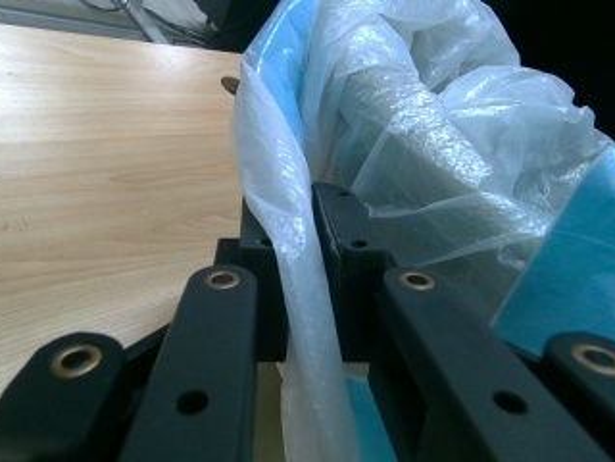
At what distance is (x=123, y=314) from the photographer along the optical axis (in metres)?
0.242

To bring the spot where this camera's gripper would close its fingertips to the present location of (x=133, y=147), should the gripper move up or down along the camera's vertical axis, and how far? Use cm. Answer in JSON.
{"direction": "up", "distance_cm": 6.7}

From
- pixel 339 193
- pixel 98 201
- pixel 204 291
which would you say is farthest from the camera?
pixel 98 201

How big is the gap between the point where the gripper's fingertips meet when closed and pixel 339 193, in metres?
0.015

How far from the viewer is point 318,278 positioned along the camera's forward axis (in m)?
0.087

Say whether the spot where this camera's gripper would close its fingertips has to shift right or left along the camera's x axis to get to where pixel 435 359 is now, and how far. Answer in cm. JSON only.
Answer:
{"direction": "right", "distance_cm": 2.3}

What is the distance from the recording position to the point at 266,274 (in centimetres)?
8.8

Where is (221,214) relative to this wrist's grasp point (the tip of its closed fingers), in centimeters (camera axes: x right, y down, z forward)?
(-6.8, -0.9, 24.0)

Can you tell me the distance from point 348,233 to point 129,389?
5.2 cm

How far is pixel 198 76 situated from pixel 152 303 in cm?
32.6

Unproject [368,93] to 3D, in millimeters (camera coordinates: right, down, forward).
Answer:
(21, -48, 149)

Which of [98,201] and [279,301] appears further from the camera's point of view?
[98,201]

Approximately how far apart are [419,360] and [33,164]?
306mm

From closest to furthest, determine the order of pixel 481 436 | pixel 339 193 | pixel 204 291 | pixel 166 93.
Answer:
pixel 481 436 < pixel 204 291 < pixel 339 193 < pixel 166 93

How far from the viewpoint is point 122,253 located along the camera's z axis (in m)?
0.269

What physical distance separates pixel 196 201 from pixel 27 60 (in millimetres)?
199

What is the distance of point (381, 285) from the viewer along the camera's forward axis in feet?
0.283

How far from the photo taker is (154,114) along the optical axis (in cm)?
39.0

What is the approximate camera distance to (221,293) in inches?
2.89

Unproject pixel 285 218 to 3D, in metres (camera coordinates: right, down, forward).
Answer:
(-0.005, -0.003, 0.093)

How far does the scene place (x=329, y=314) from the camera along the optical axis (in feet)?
0.279

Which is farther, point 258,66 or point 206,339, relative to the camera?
point 258,66

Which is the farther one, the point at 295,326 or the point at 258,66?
the point at 258,66

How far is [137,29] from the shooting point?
1778 mm

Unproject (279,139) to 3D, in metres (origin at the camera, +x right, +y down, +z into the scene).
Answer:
(-0.007, -0.022, 0.101)

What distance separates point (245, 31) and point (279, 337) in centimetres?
195.8

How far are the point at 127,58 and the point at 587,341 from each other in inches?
18.88
